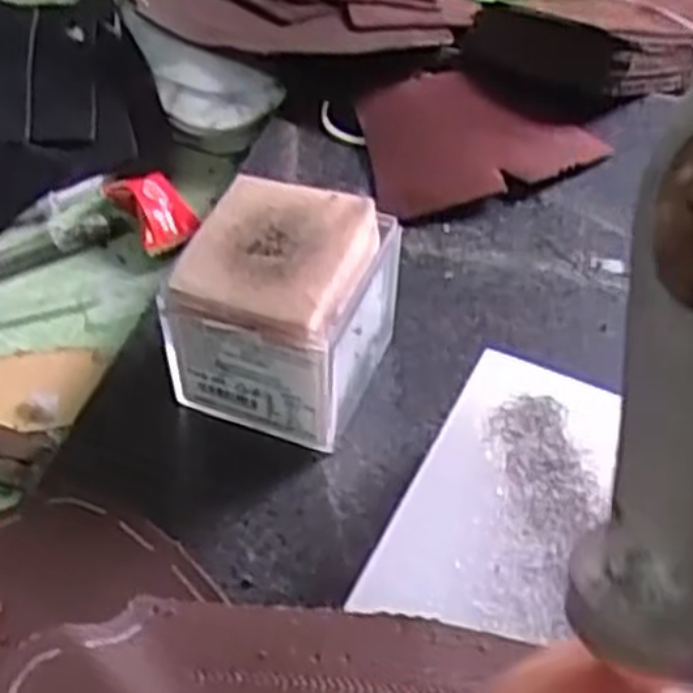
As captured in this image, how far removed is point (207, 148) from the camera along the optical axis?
1.468 ft

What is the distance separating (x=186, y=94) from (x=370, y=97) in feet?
0.258

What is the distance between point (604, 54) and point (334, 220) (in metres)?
0.173

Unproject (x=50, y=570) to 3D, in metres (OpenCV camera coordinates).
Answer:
(-0.080, 0.061, 0.281)

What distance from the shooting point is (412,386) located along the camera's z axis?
0.340 meters

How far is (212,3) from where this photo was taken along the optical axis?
0.463 meters

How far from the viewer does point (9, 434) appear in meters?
0.353

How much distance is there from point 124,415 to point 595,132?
0.222m

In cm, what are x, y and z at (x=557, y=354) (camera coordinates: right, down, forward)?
(7.1, 0.3, 34.8)

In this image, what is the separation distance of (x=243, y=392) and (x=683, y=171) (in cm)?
20.9

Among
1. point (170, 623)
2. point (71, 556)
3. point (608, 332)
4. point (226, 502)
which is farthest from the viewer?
point (608, 332)

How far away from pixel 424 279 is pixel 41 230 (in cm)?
15.8

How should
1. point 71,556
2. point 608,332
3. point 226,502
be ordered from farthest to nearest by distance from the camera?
point 608,332 → point 226,502 → point 71,556

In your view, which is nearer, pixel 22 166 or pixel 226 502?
pixel 226 502

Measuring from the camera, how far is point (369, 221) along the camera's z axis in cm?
31.0

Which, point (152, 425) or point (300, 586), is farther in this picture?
point (152, 425)

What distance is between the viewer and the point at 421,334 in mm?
355

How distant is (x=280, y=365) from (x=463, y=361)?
77 mm

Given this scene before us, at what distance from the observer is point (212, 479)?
31.9 centimetres

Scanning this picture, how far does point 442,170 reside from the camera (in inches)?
15.65

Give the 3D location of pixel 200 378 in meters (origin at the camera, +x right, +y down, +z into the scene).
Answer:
(-0.045, 0.010, 0.318)

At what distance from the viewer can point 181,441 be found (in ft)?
1.079

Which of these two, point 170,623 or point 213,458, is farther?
point 213,458
